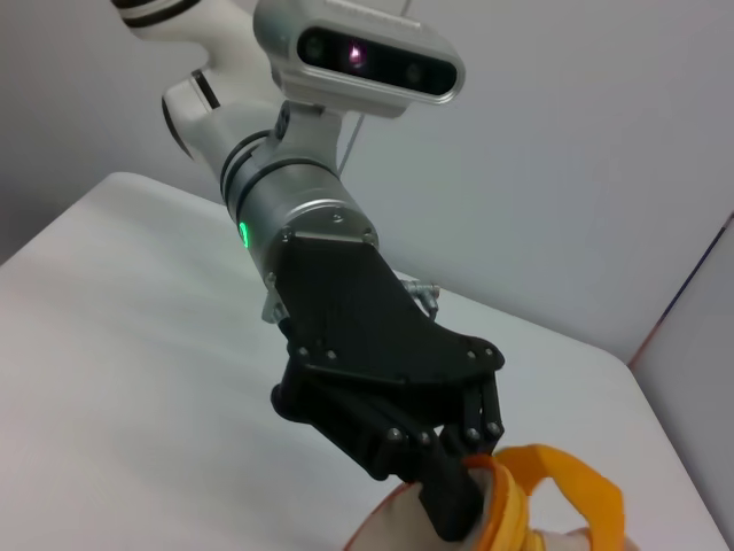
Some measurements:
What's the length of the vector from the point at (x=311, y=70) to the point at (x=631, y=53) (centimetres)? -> A string stretched from the point at (x=311, y=70) to the point at (x=631, y=53) would measure 49.9 cm.
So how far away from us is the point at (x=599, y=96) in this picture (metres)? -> From where the picture was taken, the point at (x=599, y=96) is about 0.709 m away.
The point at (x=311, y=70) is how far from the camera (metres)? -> Relative to the camera, the point at (x=311, y=70) sits at a depth of 0.298 m.
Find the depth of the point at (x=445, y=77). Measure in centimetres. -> Measured from the camera, the point at (x=445, y=77) is 33.4 cm away.
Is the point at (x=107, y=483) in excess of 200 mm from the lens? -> yes
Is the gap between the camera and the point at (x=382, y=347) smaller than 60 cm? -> yes
